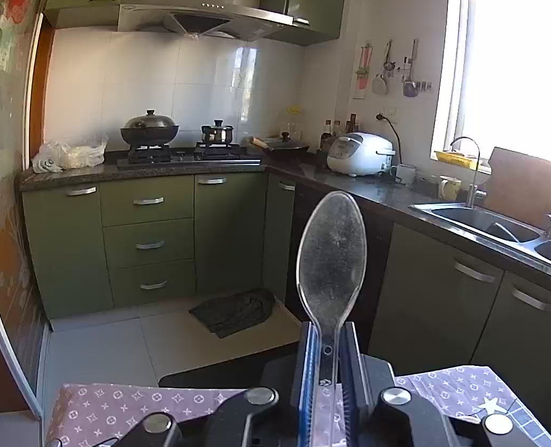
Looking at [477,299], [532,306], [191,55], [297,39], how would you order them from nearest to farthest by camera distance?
[532,306] < [477,299] < [191,55] < [297,39]

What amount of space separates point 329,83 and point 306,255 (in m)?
2.094

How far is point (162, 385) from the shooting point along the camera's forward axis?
120.6 centimetres

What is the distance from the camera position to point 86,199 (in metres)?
1.336

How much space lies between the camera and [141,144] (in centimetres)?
159.7

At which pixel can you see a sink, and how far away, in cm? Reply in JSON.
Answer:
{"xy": [543, 245], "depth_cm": 75.8}

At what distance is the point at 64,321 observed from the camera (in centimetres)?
146.2

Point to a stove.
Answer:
(190,152)

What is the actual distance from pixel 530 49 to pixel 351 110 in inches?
44.08

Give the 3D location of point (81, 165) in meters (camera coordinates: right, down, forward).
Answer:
(-1.003, -0.314, 1.460)

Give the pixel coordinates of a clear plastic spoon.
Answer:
(333,256)

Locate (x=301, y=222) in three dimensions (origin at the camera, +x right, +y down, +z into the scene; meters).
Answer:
(0.118, -0.004, 1.490)

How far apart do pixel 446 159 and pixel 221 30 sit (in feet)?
4.947

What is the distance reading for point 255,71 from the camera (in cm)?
207.3

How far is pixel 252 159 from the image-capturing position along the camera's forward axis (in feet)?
5.727

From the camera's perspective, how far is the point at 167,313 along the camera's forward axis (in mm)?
1716

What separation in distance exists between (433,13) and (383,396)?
1.851 metres

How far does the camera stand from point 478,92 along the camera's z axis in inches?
50.08

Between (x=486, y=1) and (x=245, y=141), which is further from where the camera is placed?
(x=245, y=141)

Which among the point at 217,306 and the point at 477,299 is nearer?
the point at 477,299
